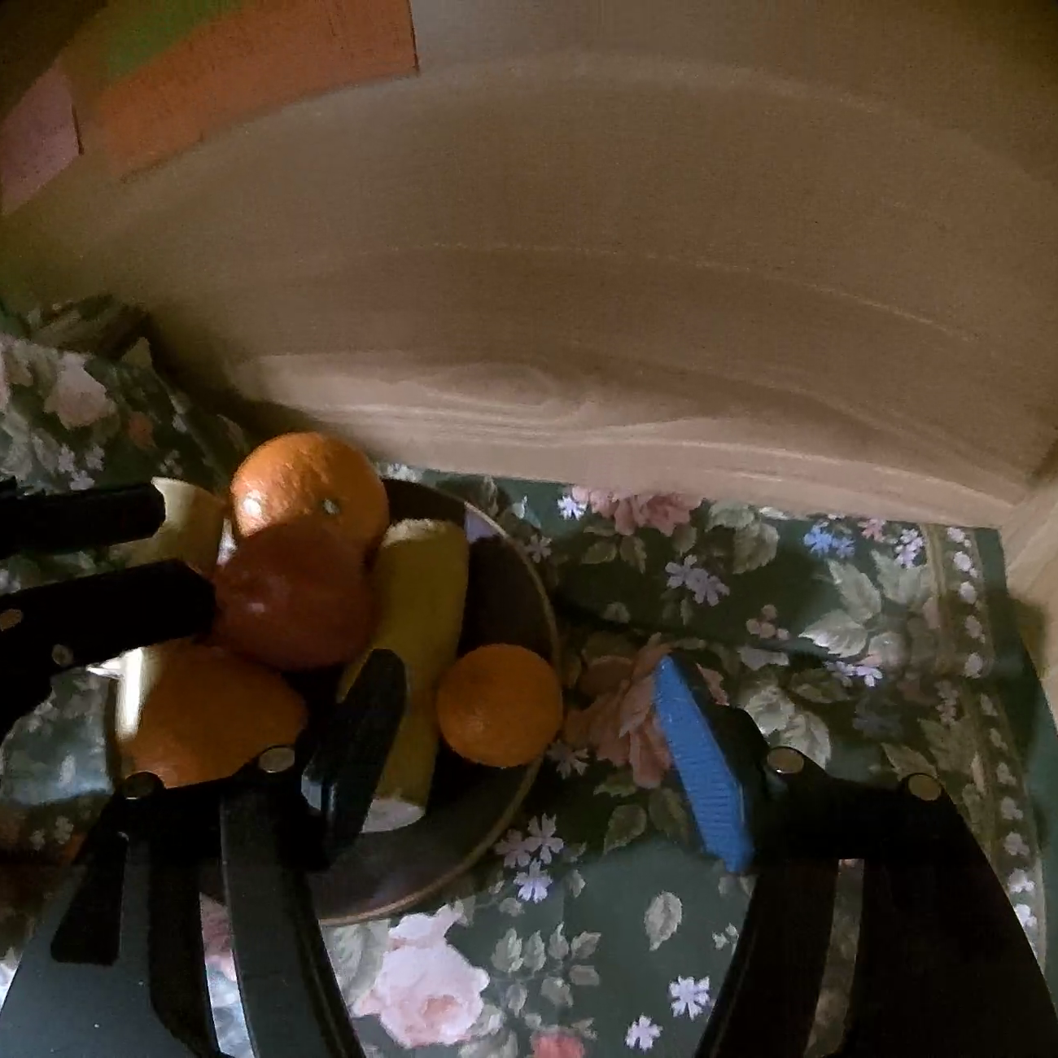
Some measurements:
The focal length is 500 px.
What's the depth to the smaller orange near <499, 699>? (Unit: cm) 13 cm
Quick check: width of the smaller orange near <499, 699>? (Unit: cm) 4 cm
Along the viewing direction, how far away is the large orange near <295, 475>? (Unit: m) 0.16 m
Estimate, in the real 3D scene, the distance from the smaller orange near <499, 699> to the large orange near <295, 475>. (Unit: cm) 11 cm
